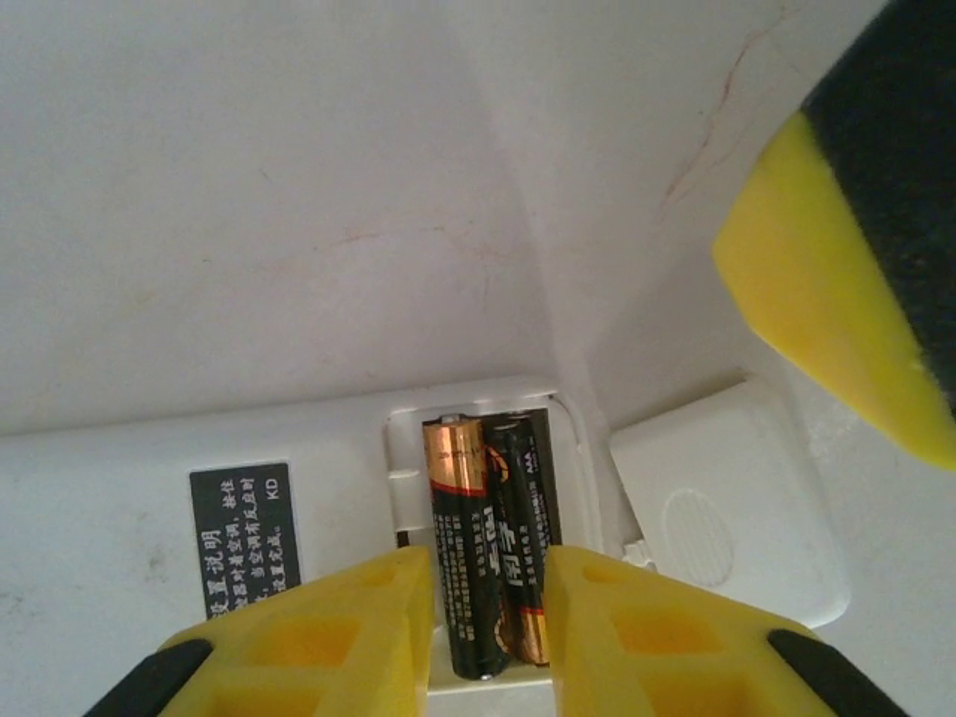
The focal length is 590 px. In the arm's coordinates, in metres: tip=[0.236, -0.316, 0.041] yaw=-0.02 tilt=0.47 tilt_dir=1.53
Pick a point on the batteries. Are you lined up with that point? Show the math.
Batteries: pixel (490, 523)
Spot straight below the gripper: (488, 566)
Error right in the image: about 0.001 m
Error up in the image: about 0.007 m
Image right, in the arm's axes = (cos(yaw), sin(yaw)) = (cos(-0.02), sin(-0.02)) = (1.000, -0.020)
Image up, in the arm's axes = (-sin(yaw), cos(yaw)) = (0.020, 1.000)
Move = error right * image right + error up * image up = 0.001 * (1.000, -0.020) + 0.007 * (0.020, 1.000) = (0.001, 0.007) m
Target = tip + move = (0.236, -0.316) + (0.001, 0.007) = (0.237, -0.309) m
Length of the move = sqrt(0.001^2 + 0.007^2) = 0.007 m
Lined up (within 0.02 m)? 0.007 < 0.02, so yes
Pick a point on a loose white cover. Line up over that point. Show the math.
Loose white cover: pixel (728, 501)
Spot straight below the gripper: (488, 566)
Error right in the image: about 0.046 m
Error up in the image: about 0.007 m
Image right, in the arm's axes = (cos(yaw), sin(yaw)) = (cos(-0.02), sin(-0.02)) = (1.000, -0.020)
Image up, in the arm's axes = (-sin(yaw), cos(yaw)) = (0.020, 1.000)
Move = error right * image right + error up * image up = 0.046 * (1.000, -0.020) + 0.007 * (0.020, 1.000) = (0.046, 0.006) m
Target = tip + move = (0.236, -0.316) + (0.046, 0.006) = (0.282, -0.310) m
Length of the move = sqrt(0.046^2 + 0.006^2) = 0.046 m
Lined up before moving (within 0.02 m)? 0.046 >= 0.02, so no
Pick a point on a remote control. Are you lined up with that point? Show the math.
Remote control: pixel (105, 508)
Spot straight below the gripper: (488, 566)
Error right in the image: about -0.066 m
Error up in the image: about 0.010 m
Image right, in the arm's axes = (cos(yaw), sin(yaw)) = (cos(-0.02), sin(-0.02)) = (1.000, -0.020)
Image up, in the arm's axes = (-sin(yaw), cos(yaw)) = (0.020, 1.000)
Move = error right * image right + error up * image up = -0.066 * (1.000, -0.020) + 0.010 * (0.020, 1.000) = (-0.066, 0.011) m
Target = tip + move = (0.236, -0.316) + (-0.066, 0.011) = (0.170, -0.305) m
Length of the move = sqrt((-0.066)^2 + 0.011^2) = 0.067 m
Lined up (within 0.02 m)? 0.067 >= 0.02, so no
